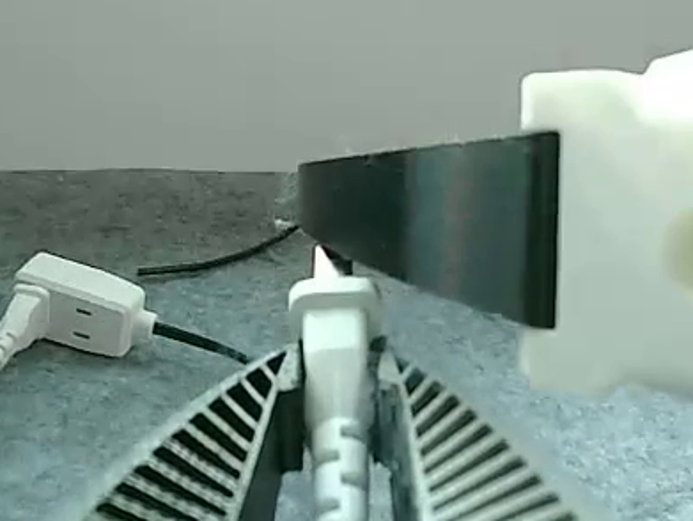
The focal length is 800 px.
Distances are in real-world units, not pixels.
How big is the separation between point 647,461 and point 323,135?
0.923 feet

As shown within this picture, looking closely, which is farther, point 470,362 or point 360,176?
point 470,362

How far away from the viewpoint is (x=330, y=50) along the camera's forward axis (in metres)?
0.489

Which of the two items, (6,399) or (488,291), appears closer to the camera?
(488,291)

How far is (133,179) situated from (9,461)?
230mm

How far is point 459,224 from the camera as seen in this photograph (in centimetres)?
11.1

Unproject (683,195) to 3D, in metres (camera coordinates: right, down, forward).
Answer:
(0.036, -0.007, 0.085)

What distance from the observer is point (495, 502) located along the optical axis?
9.0 centimetres

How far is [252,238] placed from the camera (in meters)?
0.439

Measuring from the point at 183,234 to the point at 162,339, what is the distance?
0.094 m

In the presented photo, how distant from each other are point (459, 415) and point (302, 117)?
16.40 inches

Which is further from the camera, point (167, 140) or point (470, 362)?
point (167, 140)

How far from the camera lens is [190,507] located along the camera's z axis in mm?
92

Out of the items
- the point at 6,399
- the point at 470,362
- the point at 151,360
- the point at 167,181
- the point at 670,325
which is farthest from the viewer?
the point at 167,181

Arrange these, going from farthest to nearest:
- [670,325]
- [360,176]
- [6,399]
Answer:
[6,399] > [360,176] > [670,325]

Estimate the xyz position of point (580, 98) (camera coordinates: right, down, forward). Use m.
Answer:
(0.028, -0.019, 0.095)

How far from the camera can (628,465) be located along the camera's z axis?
34.2cm

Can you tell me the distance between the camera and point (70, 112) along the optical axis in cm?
44.6

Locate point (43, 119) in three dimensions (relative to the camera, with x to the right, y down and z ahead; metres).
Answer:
(-0.166, -0.077, 0.442)

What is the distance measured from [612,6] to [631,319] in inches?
20.48

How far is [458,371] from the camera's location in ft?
1.223

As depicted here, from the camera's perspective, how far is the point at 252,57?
0.471 m

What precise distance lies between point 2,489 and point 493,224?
21.6cm
